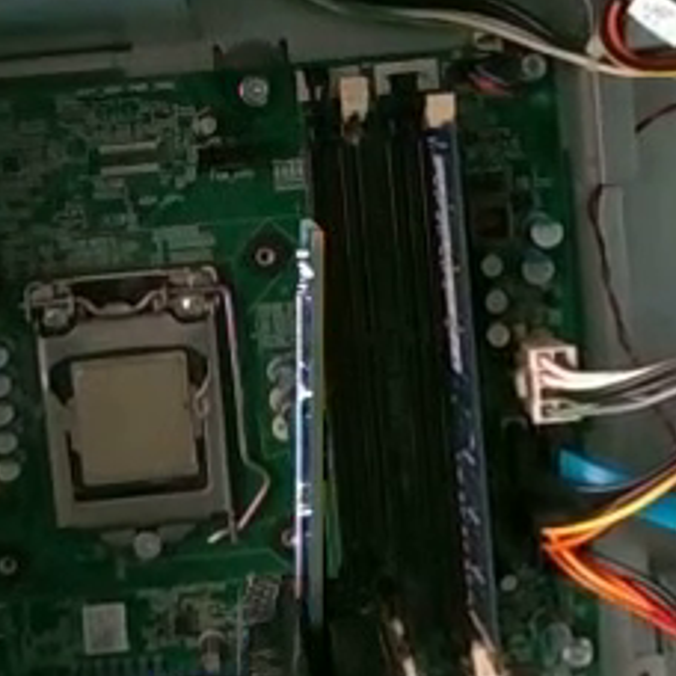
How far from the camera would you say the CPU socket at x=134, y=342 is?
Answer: 30.4 centimetres
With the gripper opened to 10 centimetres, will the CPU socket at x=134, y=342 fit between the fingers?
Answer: yes
